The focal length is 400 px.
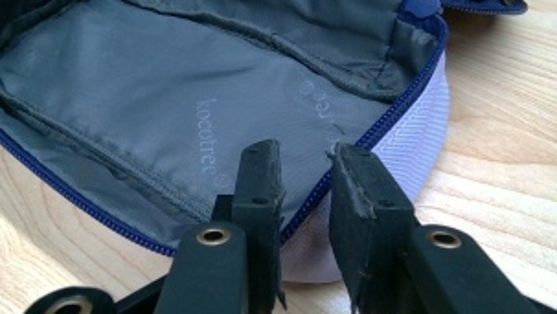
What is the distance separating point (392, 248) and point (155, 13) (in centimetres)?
18.9

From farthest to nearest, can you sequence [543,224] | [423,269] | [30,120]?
1. [30,120]
2. [543,224]
3. [423,269]

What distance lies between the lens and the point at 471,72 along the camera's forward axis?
190mm

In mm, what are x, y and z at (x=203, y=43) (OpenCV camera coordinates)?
(-37, -56, 196)

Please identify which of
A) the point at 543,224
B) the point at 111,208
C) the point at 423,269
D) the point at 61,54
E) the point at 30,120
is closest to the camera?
the point at 423,269

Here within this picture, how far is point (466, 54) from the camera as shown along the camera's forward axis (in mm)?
198

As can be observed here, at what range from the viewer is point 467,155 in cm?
15.9

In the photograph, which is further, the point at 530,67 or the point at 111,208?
the point at 530,67

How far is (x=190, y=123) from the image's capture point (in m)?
0.167

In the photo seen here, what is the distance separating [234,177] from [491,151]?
0.103 metres

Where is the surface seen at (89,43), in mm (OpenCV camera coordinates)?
(-97, -58, 202)

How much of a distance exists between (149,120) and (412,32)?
0.376ft

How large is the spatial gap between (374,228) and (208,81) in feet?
0.415

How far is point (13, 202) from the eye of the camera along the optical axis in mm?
152

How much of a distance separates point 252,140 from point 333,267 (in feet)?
0.209

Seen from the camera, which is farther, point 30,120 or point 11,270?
point 30,120

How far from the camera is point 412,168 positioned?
117mm

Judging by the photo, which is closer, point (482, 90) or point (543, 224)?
point (543, 224)

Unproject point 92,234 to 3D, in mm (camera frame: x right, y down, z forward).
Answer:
(-68, 28, 143)

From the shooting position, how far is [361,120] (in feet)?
0.522

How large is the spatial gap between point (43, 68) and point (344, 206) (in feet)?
0.575

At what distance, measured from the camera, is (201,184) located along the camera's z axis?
0.144m

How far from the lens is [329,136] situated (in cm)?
15.4
